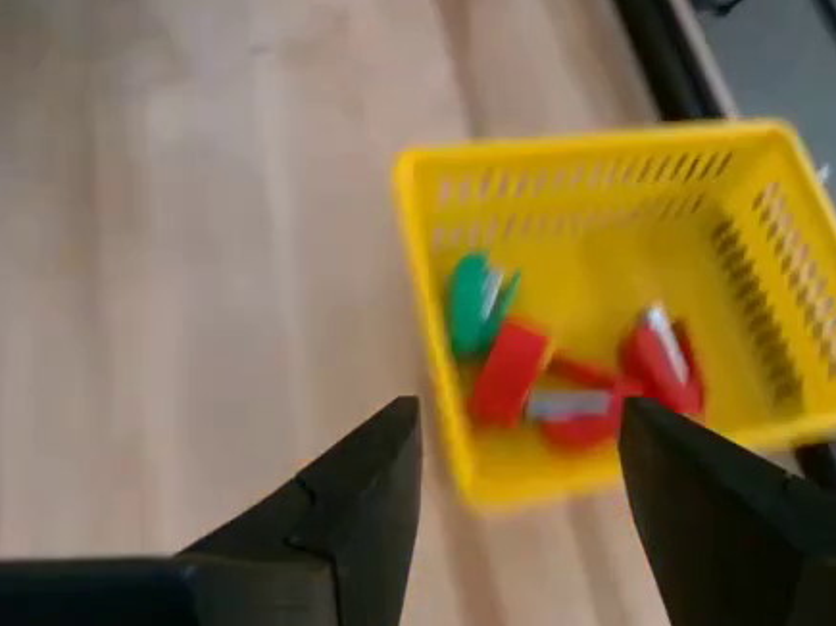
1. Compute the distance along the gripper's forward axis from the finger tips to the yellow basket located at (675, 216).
In the gripper's forward direction, the gap from the tips to the yellow basket located at (675, 216) measures 15.9 centimetres.
